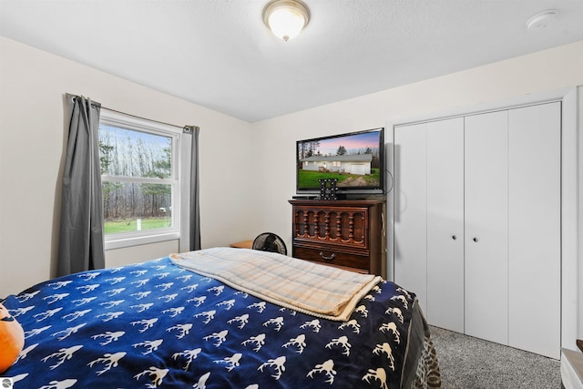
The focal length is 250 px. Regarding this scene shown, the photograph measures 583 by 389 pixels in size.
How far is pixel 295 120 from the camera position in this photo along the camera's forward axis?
358cm

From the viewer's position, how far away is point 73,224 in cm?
222

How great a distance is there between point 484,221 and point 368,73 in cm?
178

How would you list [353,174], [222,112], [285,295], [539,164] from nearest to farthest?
1. [285,295]
2. [539,164]
3. [353,174]
4. [222,112]

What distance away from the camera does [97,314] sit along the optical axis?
110cm

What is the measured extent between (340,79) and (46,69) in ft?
8.69

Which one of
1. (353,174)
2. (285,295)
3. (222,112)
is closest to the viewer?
(285,295)

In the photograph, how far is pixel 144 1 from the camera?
1551 millimetres

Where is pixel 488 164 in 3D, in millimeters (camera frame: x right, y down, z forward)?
(1800, -274, 2262)

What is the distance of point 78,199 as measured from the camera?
2.26 meters

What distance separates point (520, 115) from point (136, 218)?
13.0 ft

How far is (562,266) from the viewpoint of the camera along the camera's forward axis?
6.47 ft

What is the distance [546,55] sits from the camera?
6.70 feet

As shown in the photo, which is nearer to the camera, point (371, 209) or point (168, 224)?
point (371, 209)

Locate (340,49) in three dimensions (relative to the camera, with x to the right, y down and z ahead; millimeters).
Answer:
(402, -1195, 2045)

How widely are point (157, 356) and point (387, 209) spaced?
2536 mm

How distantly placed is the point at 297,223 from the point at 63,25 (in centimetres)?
261

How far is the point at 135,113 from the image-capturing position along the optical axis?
2697 mm

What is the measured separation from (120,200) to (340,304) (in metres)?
2.71

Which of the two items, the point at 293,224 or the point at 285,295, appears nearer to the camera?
the point at 285,295

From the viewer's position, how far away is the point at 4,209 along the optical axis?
1.94 m

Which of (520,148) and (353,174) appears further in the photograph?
(353,174)

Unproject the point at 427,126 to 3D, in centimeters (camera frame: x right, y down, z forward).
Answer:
(141, -71, 257)
